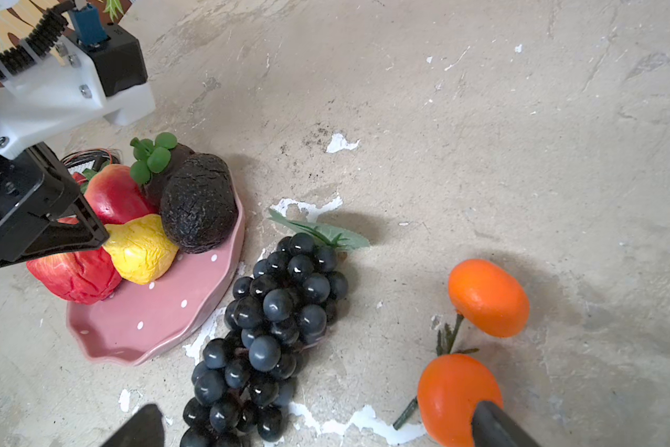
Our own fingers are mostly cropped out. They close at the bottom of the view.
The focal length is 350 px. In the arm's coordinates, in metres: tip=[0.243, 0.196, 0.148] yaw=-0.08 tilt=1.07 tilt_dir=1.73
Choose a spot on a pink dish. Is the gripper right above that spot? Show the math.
Pink dish: pixel (149, 319)
Going straight down, the gripper lands at: (407, 446)
Offset right in the image ~ -0.208 m
Offset up in the image ~ 0.088 m
Image right, in the arm's axes = (cos(yaw), sin(yaw)) = (cos(-0.08), sin(-0.08)) = (0.997, -0.080)
Image up, in the arm's axes = (-sin(yaw), cos(yaw)) = (0.080, 0.997)
Move = offset right * image right + offset up * image up = -0.208 * (0.997, -0.080) + 0.088 * (0.080, 0.997) = (-0.200, 0.104) m
Goal = tip + move = (0.243, 0.196) + (-0.200, 0.104) = (0.043, 0.300) m
Distance to move = sqrt((-0.200)**2 + 0.104**2) = 0.225 m
Lined up (within 0.02 m)? 0.225 >= 0.02, so no
